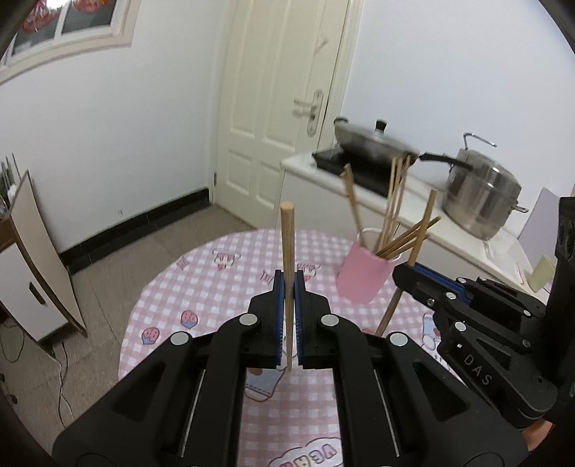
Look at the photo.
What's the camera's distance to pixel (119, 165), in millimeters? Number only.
1079

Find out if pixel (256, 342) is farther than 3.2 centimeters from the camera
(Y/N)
Y

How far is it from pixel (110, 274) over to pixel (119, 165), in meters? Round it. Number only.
0.68

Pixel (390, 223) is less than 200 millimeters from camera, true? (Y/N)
N

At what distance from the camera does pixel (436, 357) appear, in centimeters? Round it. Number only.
26

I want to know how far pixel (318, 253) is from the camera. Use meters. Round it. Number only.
0.45

